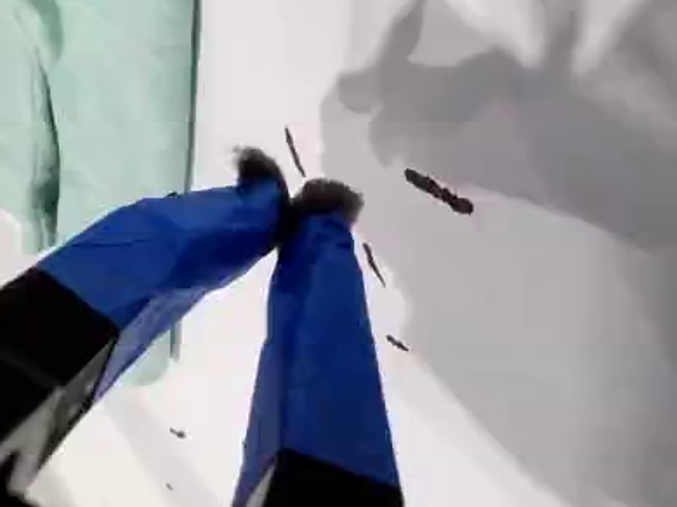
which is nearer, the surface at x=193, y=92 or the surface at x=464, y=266 the surface at x=464, y=266
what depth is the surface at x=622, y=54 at 14.0 centimeters
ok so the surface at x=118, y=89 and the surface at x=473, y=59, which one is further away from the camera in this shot the surface at x=118, y=89
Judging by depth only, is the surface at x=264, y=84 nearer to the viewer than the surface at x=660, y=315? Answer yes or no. no
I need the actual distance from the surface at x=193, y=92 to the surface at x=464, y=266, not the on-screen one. 10.2 centimeters
